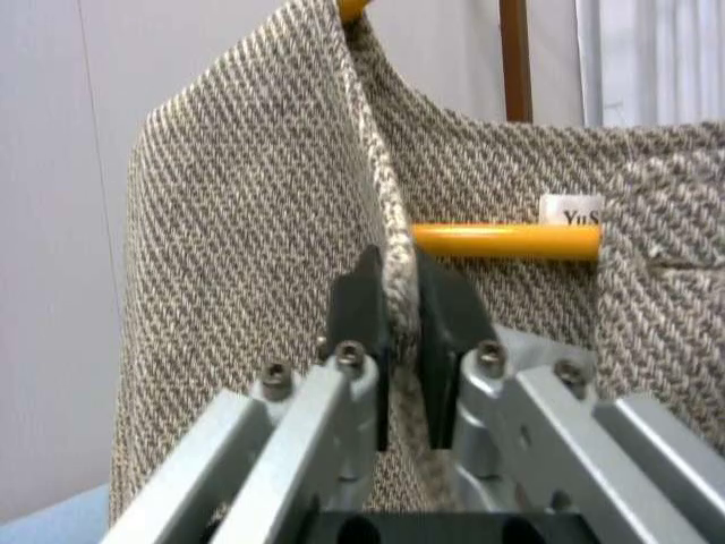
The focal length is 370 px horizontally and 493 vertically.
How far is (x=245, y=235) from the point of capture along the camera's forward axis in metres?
0.172

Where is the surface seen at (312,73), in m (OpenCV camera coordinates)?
(-0.022, -0.069, 0.167)

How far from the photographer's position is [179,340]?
0.170 meters

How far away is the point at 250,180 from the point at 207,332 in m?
0.057

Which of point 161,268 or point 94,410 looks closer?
point 161,268

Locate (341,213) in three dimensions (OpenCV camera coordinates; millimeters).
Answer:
(-8, -21, 166)

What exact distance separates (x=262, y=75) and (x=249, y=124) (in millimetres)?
18

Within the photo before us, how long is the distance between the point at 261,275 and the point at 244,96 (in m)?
0.064

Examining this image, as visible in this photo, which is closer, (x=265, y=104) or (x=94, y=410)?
(x=265, y=104)

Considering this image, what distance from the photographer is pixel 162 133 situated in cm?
17.7

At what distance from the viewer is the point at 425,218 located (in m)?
0.169

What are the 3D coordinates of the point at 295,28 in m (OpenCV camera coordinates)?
(-0.030, -0.085, 0.167)

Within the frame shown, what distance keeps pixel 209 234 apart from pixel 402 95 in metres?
0.104

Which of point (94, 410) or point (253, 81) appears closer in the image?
point (253, 81)

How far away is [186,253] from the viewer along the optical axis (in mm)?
173

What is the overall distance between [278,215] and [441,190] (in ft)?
0.249

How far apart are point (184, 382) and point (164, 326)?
21mm

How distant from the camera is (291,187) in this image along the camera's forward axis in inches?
6.68

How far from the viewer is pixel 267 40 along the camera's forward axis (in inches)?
6.70

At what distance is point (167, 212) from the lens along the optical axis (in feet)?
0.567

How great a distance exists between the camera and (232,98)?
0.172 meters
